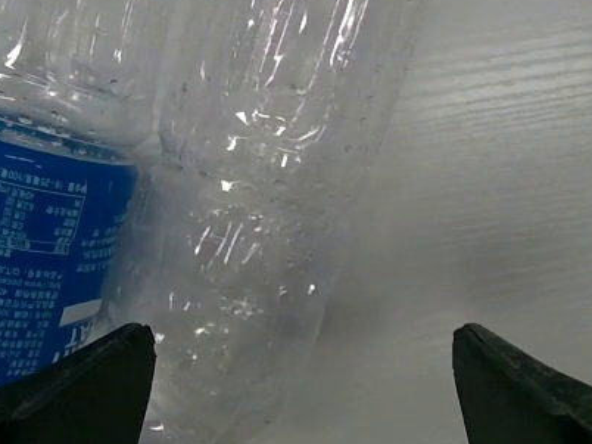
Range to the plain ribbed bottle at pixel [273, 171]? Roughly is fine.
210 mm.
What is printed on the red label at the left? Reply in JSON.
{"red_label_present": false, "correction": "The label at the left is blue, with small white print."}
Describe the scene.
Two clear plastic bottles lie side by side on a pale grey surface with a wood-grain look. The one on the left has a blue label with white print, while the other has no label in view. Two dark gripper fingers reach in from the lower corners.
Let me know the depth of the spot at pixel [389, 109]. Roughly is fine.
207 mm.
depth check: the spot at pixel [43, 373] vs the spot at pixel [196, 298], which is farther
The spot at pixel [196, 298].
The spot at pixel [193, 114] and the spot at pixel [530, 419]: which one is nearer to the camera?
The spot at pixel [530, 419].
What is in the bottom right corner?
A black gripper finger
